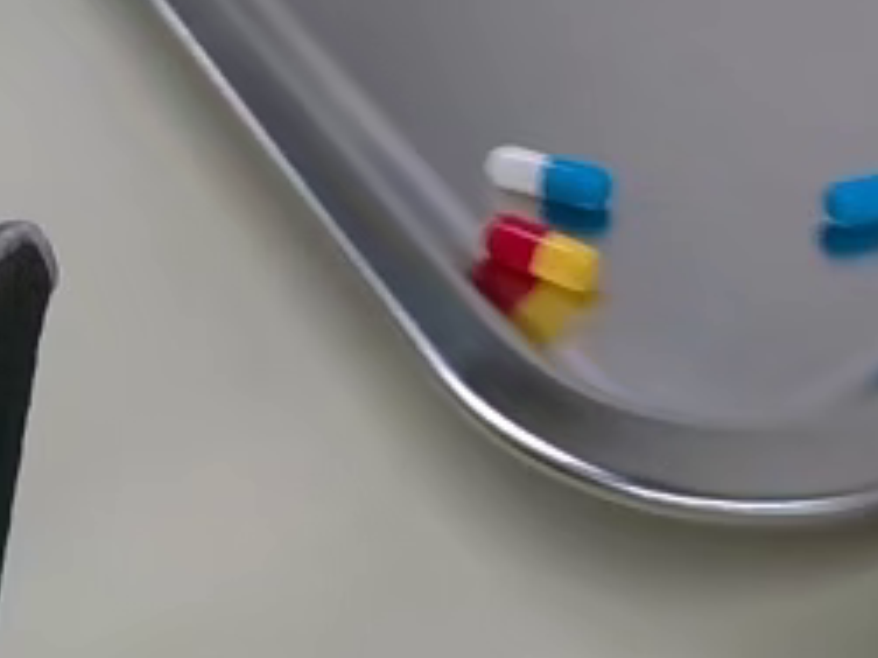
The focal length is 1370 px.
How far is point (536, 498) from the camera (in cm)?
18.7
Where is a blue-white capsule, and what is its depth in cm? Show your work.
Position in the image: (575, 183)
Opposite edges: (488, 162), (611, 193)
Apparent span = sqrt((611 - 488)**2 + (193 - 162)**2) = 127 px
True span ~ 2.1 cm
Depth = focal length * true span / apparent span = 1370 * 2.1 / 127 = 22.7 cm
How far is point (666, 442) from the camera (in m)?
0.161
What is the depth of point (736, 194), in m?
0.223
